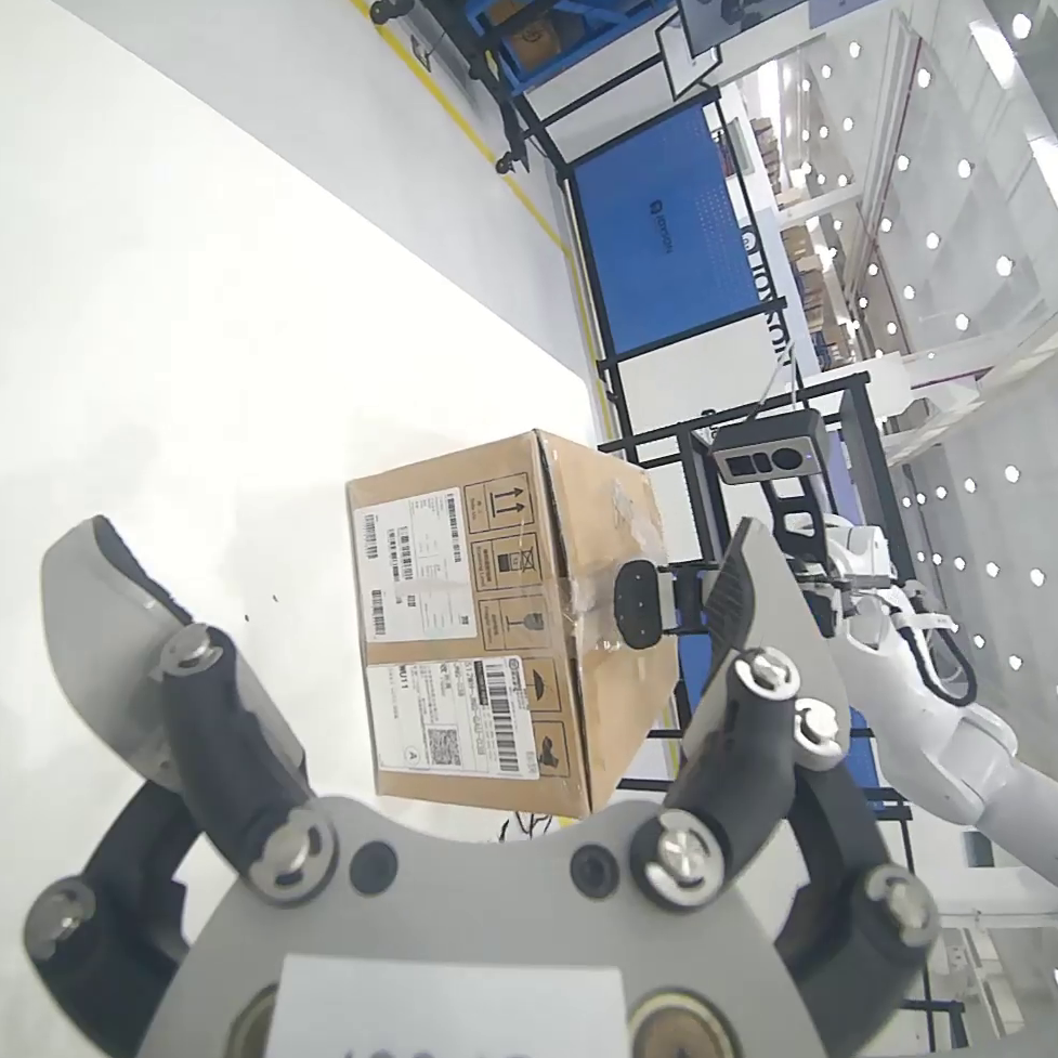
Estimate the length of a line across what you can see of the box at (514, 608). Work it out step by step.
Actual span ~ 23.1 cm
Edge pixels: (496, 442), (536, 811)
Apparent span = sqrt((536 - 496)**2 + (811 - 442)**2) = 371 px
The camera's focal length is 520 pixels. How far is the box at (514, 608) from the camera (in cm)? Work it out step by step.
Distance from the camera = focal length * actual span / apparent span = 520 * 23.1 / 371 = 32.4 cm
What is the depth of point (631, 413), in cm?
341.5
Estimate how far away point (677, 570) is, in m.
0.359
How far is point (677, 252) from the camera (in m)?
3.272
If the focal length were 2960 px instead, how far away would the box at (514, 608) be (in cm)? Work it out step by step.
Distance from the camera = focal length * actual span / apparent span = 2960 * 23.1 / 371 = 184.3 cm
